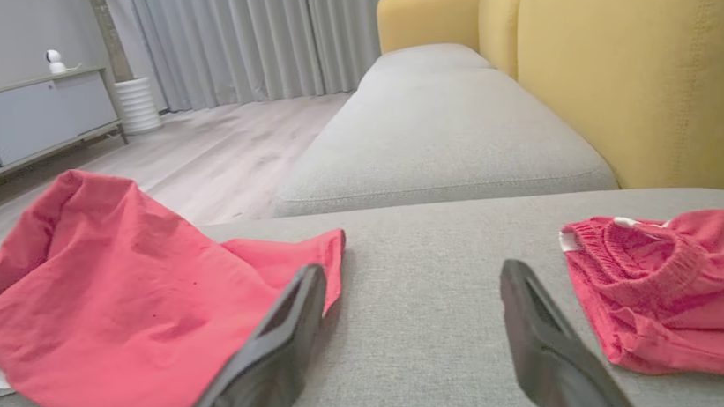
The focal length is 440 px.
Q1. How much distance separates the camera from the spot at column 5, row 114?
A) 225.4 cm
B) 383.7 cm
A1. A

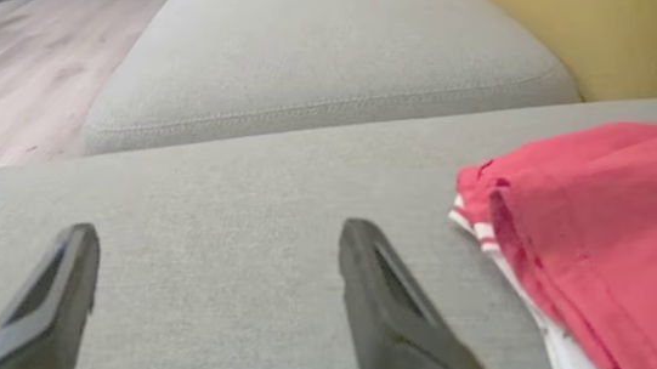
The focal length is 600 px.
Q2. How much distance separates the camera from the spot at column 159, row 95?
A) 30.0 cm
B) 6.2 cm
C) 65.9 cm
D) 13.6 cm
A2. C

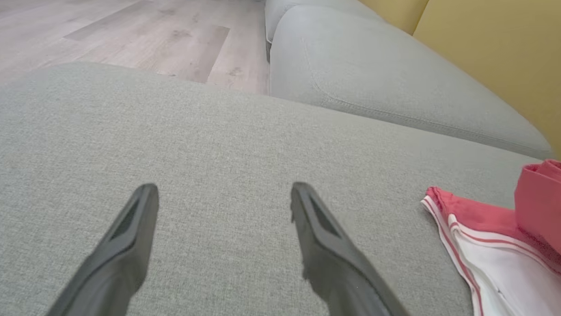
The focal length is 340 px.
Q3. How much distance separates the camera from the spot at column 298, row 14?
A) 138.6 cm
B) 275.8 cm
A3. A

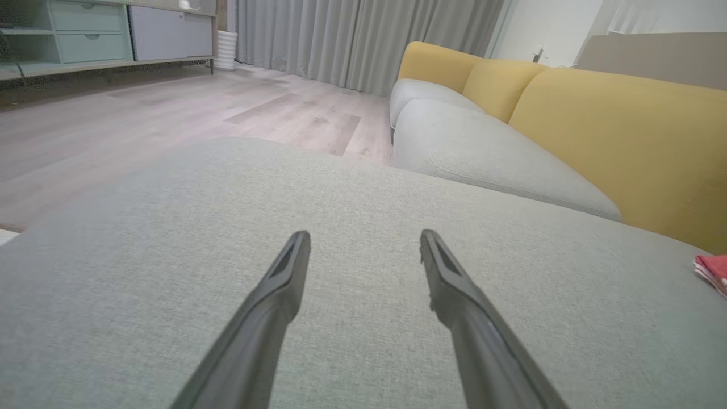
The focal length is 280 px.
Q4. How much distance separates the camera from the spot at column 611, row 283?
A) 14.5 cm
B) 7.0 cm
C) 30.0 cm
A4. C

